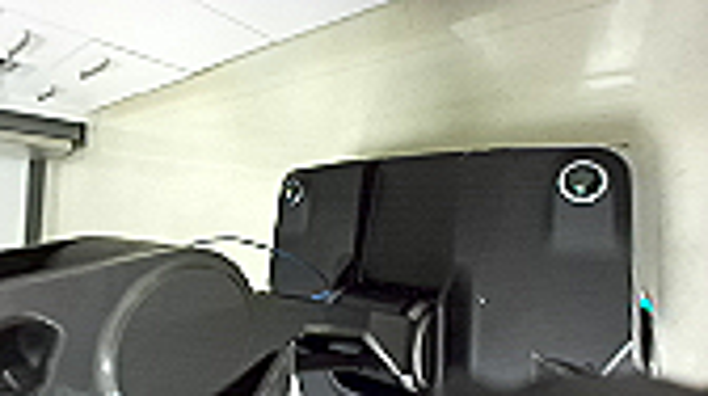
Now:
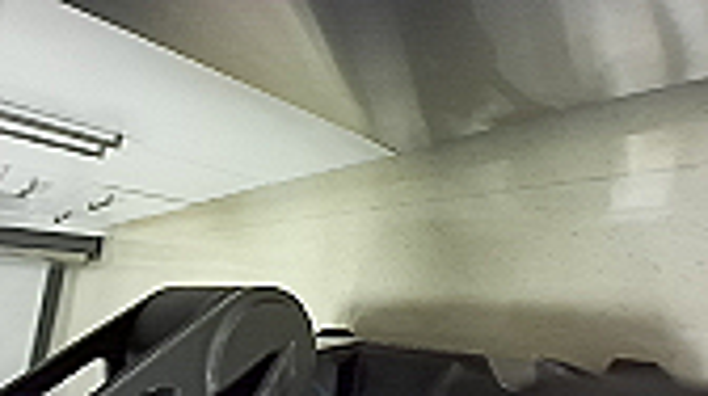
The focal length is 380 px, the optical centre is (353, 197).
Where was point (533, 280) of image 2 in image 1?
[530, 105]
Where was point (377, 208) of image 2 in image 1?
[385, 58]
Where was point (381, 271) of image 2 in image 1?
[388, 116]
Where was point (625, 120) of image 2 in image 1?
out of view
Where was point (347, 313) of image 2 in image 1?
[355, 158]
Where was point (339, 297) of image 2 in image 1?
[347, 144]
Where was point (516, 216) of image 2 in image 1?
[519, 50]
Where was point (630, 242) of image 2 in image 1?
[618, 61]
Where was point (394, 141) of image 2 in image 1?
out of view
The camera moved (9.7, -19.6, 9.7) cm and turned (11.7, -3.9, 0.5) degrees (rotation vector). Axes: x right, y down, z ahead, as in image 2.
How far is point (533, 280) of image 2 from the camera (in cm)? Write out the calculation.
Match in image 1: (530, 105)
Lens distortion: small
With the camera's turn undone = (530, 105) rotated by (-11.7, 3.9, -0.5) degrees = (556, 181)
Shift in y = 181 - 280 = -99 px
Pixels from centre = 181 - 197 = -16 px
Depth = (focal length * move down - pixels from centre * move ahead) / shift = (380 * (-19.6) - (-16) * 9.7) / (-99) = (-7448 - (-155.2)) / (-99) = -7292.8 / (-99) = 73.7 cm
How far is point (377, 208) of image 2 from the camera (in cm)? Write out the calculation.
Match in image 1: (385, 58)
Lens distortion: small
With the camera's turn undone = (385, 58) rotated by (-11.7, 3.9, -0.5) degrees = (408, 140)
Shift in y = 140 - 208 = -68 px
Pixels from centre = 140 - 197 = -57 px
Depth = (focal length * move down - pixels from centre * move ahead) / shift = (380 * (-19.6) - (-57) * 9.7) / (-68) = (-7448 - (-552.9)) / (-68) = -6895.1 / (-68) = 101.4 cm
